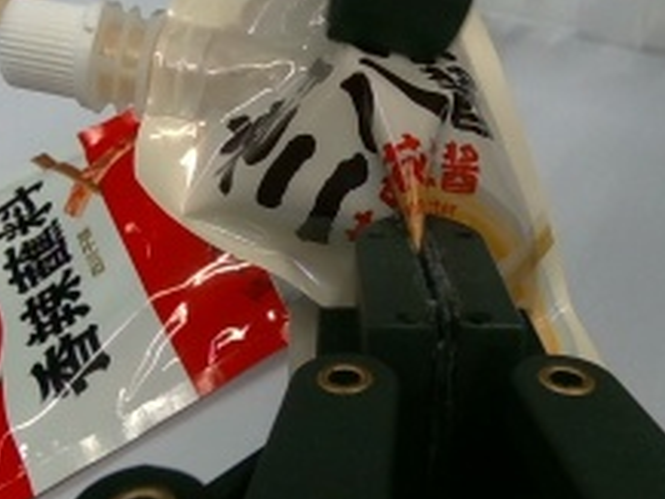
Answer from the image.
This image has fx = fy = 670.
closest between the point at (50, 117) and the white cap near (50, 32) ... the white cap near (50, 32)
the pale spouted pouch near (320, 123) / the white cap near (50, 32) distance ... 0.054 m
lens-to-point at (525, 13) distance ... 0.316 m
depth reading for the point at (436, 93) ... 0.106 m
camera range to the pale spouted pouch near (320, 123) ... 0.102 m
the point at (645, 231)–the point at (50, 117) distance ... 0.288 m
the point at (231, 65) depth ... 0.106 m
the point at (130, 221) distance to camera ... 0.263 m
